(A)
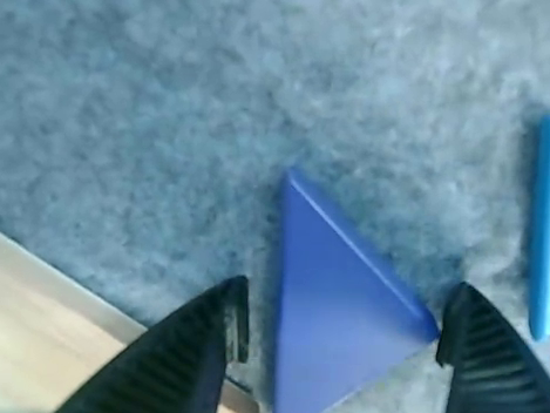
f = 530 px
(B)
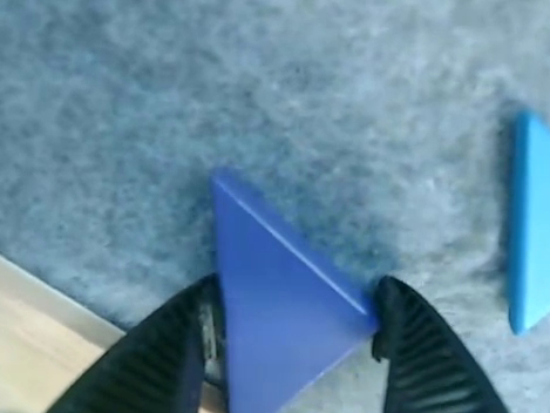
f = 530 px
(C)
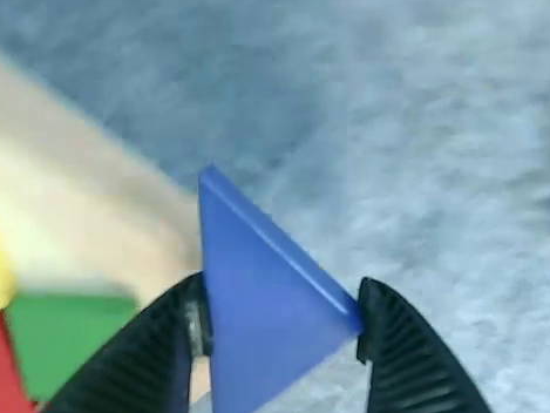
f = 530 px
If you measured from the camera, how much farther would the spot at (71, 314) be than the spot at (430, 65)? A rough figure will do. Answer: Depth-wise, the spot at (71, 314) exceeds the spot at (430, 65) by 27 mm.
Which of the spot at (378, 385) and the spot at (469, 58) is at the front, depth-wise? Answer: The spot at (378, 385) and the spot at (469, 58) differ in depth, and the closer of them is the spot at (378, 385).
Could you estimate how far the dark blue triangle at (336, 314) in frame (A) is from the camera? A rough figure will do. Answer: As far as I can tell, the dark blue triangle at (336, 314) in frame (A) is 111 mm from the camera.
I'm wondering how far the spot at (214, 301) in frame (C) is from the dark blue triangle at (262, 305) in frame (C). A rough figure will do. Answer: The Euclidean distance from the dark blue triangle at (262, 305) in frame (C) to the spot at (214, 301) in frame (C) measures 11 mm.
